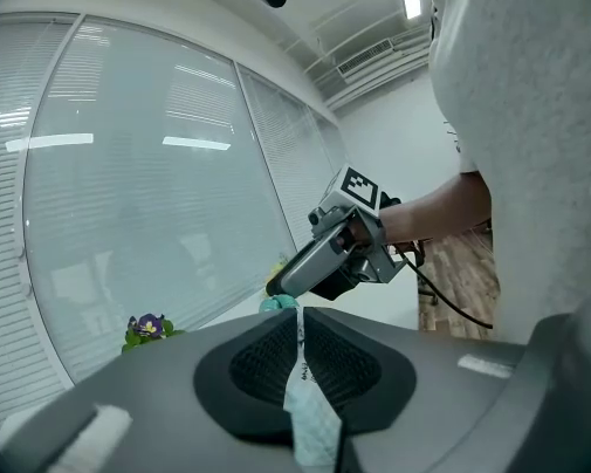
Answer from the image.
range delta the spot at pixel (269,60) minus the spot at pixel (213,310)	0.75 m.
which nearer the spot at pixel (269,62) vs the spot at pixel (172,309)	The spot at pixel (172,309).
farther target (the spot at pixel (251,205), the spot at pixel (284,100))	The spot at pixel (284,100).
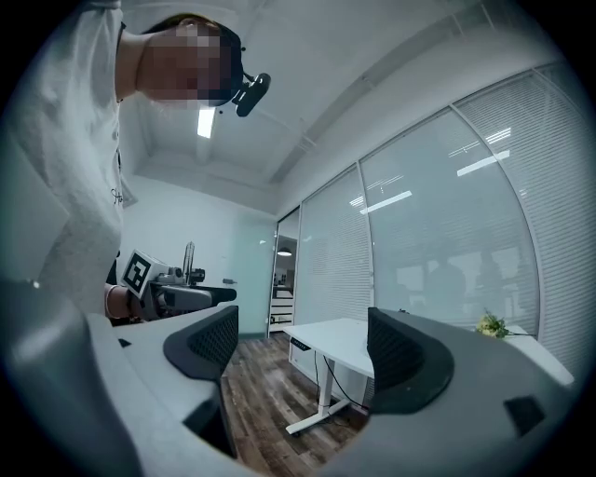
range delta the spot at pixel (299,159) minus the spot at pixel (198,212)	0.52 m.
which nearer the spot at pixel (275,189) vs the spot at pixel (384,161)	The spot at pixel (384,161).
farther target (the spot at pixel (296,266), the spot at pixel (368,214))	The spot at pixel (296,266).
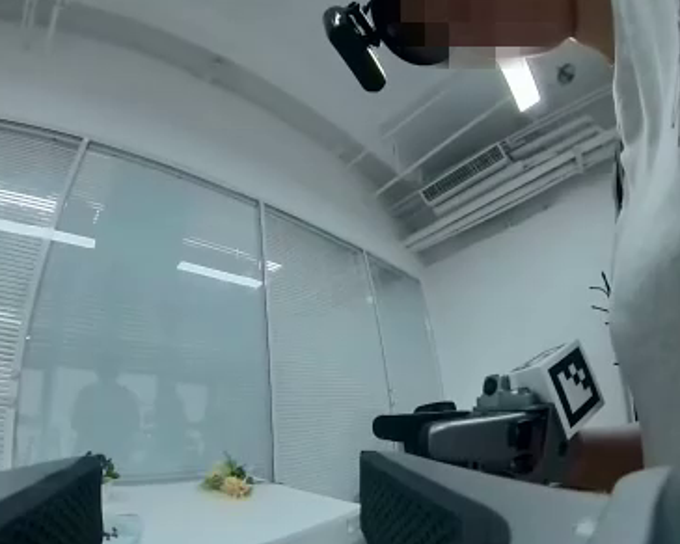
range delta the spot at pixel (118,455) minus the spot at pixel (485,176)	-2.05 m.
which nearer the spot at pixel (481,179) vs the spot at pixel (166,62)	The spot at pixel (166,62).
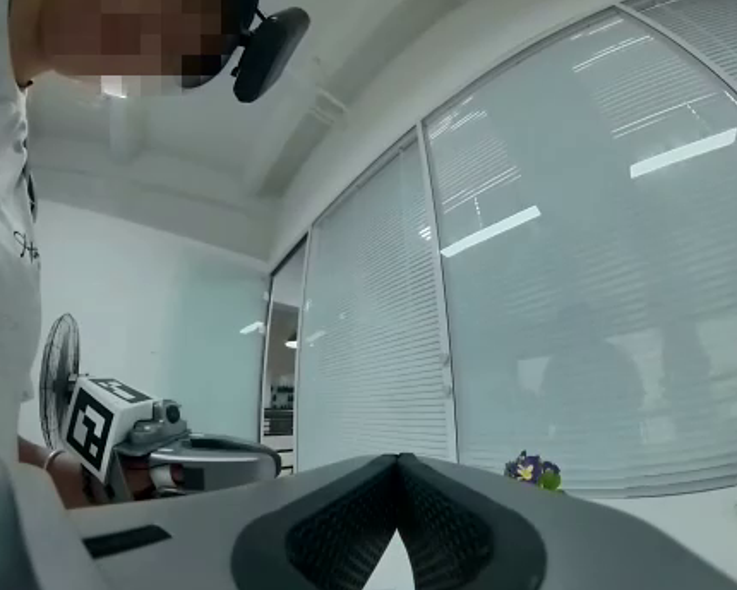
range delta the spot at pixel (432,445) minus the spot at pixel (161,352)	-1.08 m.
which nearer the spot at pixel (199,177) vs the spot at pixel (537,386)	The spot at pixel (537,386).
